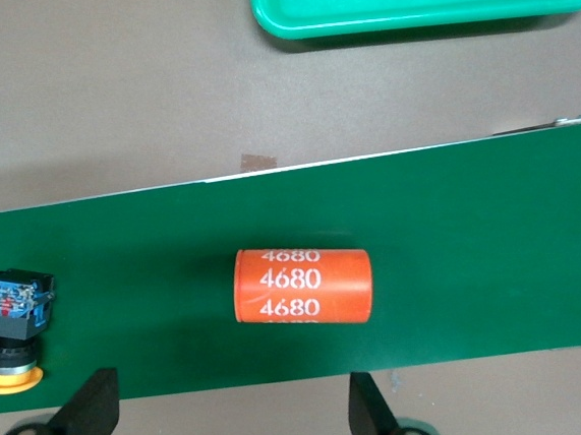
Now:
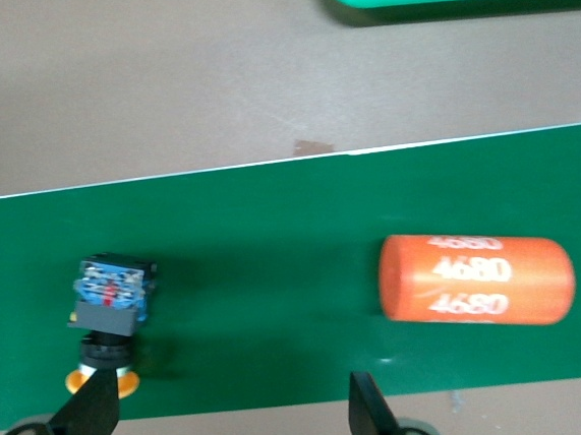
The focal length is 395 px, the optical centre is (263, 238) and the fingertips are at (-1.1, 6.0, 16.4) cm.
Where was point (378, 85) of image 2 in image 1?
[313, 104]
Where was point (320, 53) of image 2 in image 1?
[260, 76]
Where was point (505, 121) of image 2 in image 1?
[425, 133]
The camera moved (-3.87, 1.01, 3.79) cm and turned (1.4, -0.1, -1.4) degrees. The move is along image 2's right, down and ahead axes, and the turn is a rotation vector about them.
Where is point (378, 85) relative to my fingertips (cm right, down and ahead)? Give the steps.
Match in image 1: (313, 104)
Lens distortion: small
With the camera's turn undone = (313, 104) rotated by (-1.4, 0.1, 1.4) degrees = (316, 116)
Disparity in x = 316 - 378 = -62 px
Pixels from centre = 316 - 263 = 53 px
Depth = (focal length * move right - pixels from centre * move ahead) / disparity = (395 * (-3.87) - 53 * 3.79) / (-62) = (-1528.65 - 200.87) / (-62) = -1729.52 / (-62) = 27.9 cm
Right of the camera = (x - centre x) * depth / focal length = (378 - 263) * 27.9 / 395 = 8.1 cm
Down from the camera = (y - centre y) * depth / focal length = (85 - 238) * 27.9 / 395 = -10.8 cm
Offset = (right, down, depth) - fingertips = (8.1, -10.8, 27.9) - (-1.1, 6.0, 16.4) = (9.2, -16.8, 11.5) cm
Between the fingers? no
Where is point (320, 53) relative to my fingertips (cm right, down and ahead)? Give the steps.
Match in image 1: (260, 76)
Lens distortion: small
With the camera's turn undone = (260, 76) rotated by (-1.4, 0.1, 1.4) degrees = (265, 87)
Disparity in x = 265 - 320 = -55 px
Pixels from centre = 265 - 263 = 2 px
Depth = (focal length * move right - pixels from centre * move ahead) / disparity = (395 * (-3.87) - 2 * 3.79) / (-55) = (-1528.65 - 7.58) / (-55) = -1536.23 / (-55) = 27.9 cm
Right of the camera = (x - centre x) * depth / focal length = (320 - 263) * 27.9 / 395 = 4.0 cm
Down from the camera = (y - centre y) * depth / focal length = (53 - 238) * 27.9 / 395 = -13.1 cm
Offset = (right, down, depth) - fingertips = (4.0, -13.1, 27.9) - (-1.1, 6.0, 16.4) = (5.1, -19.1, 11.5) cm
Between the fingers? no
